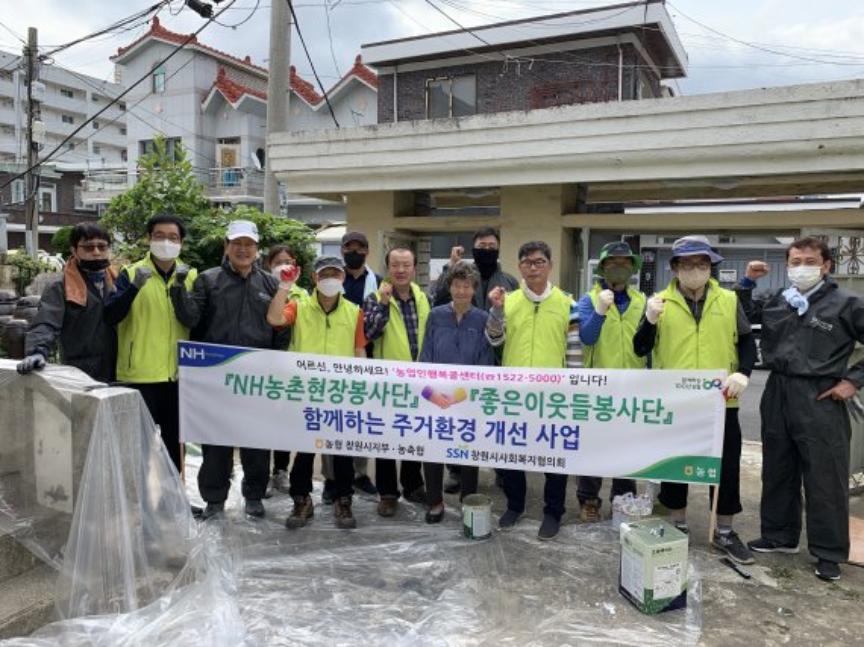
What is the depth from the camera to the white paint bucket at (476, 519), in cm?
381.2
